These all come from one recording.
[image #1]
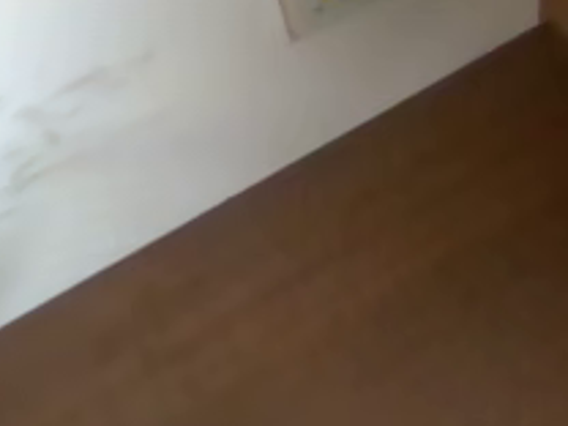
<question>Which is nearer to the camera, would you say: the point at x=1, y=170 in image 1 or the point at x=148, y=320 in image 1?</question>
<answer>the point at x=1, y=170 in image 1</answer>
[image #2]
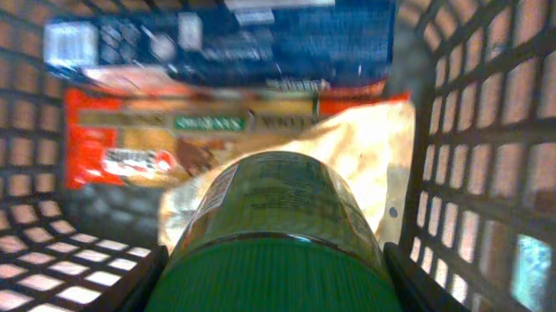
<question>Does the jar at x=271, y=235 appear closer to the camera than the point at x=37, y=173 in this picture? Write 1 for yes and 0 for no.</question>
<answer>1</answer>
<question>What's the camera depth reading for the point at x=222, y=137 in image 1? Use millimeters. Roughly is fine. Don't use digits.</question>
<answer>six hundred ninety-two millimetres</answer>
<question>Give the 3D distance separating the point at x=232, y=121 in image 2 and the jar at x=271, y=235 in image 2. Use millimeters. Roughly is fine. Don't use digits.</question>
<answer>one hundred eighty-nine millimetres</answer>
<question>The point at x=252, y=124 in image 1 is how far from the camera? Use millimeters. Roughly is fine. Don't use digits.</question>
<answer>six hundred ninety-seven millimetres</answer>
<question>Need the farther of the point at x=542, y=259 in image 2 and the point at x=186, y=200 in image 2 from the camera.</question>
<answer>the point at x=186, y=200 in image 2</answer>
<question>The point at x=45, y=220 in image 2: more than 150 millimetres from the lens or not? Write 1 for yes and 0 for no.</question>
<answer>1</answer>
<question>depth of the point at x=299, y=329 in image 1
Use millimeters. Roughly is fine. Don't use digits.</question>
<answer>six hundred seventy millimetres</answer>
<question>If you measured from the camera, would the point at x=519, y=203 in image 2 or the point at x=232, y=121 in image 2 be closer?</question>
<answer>the point at x=519, y=203 in image 2</answer>
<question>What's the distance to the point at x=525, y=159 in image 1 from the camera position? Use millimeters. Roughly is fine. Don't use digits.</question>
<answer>seven hundred ten millimetres</answer>
